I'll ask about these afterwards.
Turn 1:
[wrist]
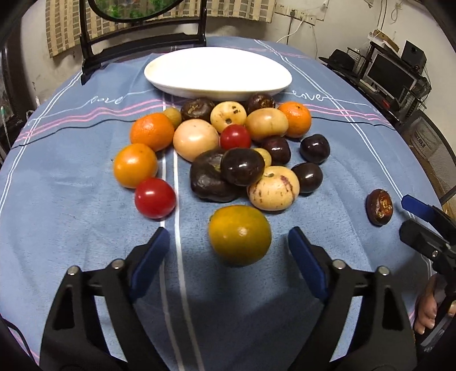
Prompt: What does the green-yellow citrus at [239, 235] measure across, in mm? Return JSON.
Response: {"estimate_mm": 38}

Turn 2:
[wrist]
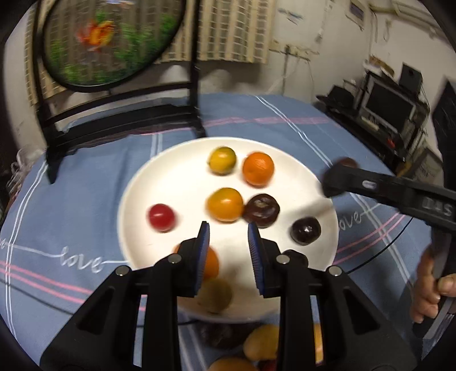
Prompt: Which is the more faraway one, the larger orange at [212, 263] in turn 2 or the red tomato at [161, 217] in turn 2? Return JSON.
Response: {"estimate": "red tomato"}

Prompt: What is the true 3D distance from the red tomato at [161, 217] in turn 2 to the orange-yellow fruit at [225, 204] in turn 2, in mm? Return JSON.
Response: {"estimate_mm": 68}

